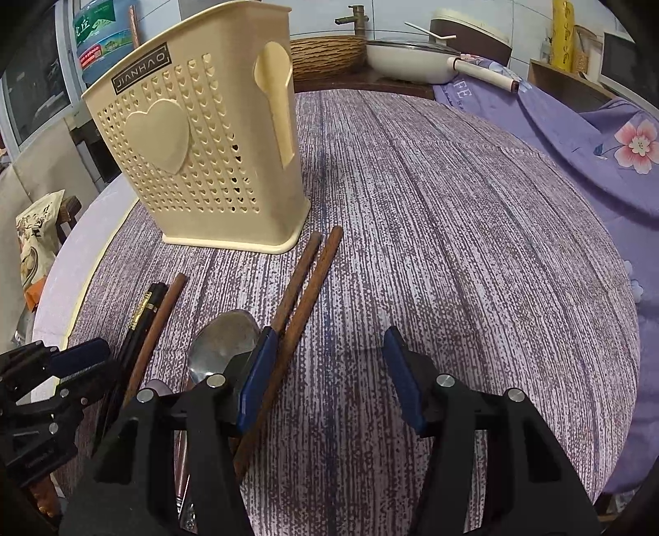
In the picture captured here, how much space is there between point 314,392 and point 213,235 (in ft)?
0.437

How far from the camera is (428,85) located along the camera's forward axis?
535 mm

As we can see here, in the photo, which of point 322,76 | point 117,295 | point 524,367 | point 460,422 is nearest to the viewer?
point 460,422

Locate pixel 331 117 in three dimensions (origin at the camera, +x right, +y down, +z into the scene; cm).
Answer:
(0.3, -23.2, 34.8)

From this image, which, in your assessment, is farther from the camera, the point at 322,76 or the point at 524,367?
the point at 322,76

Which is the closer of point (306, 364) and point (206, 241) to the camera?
point (306, 364)

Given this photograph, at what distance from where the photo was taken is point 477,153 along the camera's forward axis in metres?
0.255

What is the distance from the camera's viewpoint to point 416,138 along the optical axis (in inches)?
11.04

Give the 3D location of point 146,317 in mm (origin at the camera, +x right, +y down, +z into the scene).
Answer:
(-129, 36, 142)

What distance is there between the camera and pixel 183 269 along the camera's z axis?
0.173 m

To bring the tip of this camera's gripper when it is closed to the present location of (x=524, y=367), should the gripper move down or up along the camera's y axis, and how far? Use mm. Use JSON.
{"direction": "down", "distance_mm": 22}

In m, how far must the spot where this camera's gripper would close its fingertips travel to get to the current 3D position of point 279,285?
0.049

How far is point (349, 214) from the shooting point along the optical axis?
194 mm

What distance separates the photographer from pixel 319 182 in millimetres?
227

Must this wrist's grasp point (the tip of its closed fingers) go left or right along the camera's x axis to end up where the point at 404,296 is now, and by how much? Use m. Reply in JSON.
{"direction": "right", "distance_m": 0.043}

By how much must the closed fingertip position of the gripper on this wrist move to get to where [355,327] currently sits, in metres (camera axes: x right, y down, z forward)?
(0.013, -0.003, 0.006)

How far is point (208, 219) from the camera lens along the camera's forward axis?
0.163m

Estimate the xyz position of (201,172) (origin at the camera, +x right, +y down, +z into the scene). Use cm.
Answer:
(-7.6, -5.5, 12.9)

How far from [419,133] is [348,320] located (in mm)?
281

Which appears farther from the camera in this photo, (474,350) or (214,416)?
(474,350)

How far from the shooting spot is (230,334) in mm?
127

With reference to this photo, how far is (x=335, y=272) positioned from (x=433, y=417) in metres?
0.110

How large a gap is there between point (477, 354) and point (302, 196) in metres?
0.159

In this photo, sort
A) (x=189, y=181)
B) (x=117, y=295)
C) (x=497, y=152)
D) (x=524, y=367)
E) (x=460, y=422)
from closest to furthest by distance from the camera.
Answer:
1. (x=460, y=422)
2. (x=524, y=367)
3. (x=189, y=181)
4. (x=117, y=295)
5. (x=497, y=152)

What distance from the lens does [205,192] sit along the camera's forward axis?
0.144 m

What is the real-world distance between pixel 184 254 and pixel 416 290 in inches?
6.93
